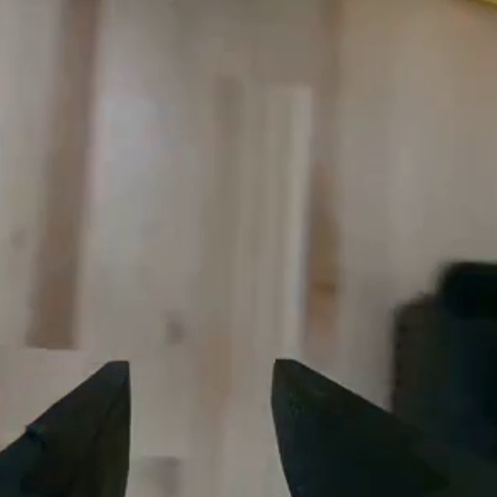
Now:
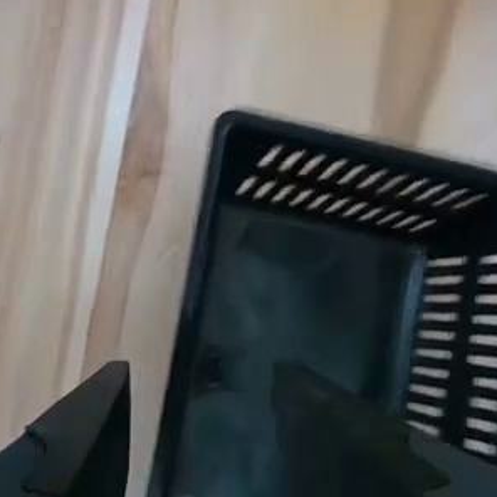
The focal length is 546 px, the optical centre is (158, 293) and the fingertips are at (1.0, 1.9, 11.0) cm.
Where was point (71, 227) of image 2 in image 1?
[265, 348]
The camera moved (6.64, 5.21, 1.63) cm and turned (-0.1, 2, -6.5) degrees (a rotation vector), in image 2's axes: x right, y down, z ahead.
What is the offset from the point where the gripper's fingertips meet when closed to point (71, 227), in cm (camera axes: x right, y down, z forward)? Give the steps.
Same point in image 1: (265, 348)
Lens distortion: small
Without the rotation = (265, 348) rotated by (0.1, -2, 6.5) degrees = (239, 357)
Disparity in x = 239 - 71 = 168 px
Pixels from centre = 239 - 158 = 81 px
Depth = (focal length · move right - pixels from centre · move ahead) / disparity = (546 · 6.64 - 81 · 1.63) / 168 = (3625.44 - 132.03) / 168 = 3493.41 / 168 = 20.8 cm
Right of the camera = (x - centre x) · depth / focal length = (71 - 158) · 20.8 / 546 = -3.3 cm
Down from the camera = (y - centre y) · depth / focal length = (227 - 293) · 20.8 / 546 = -2.5 cm
From the fingertips = (right, down, depth) - fingertips = (-3.3, -2.5, 20.8) - (1.0, 1.9, 11.0) = (-4.3, -4.4, 9.8) cm
Would closing now pinch that exact spot? no
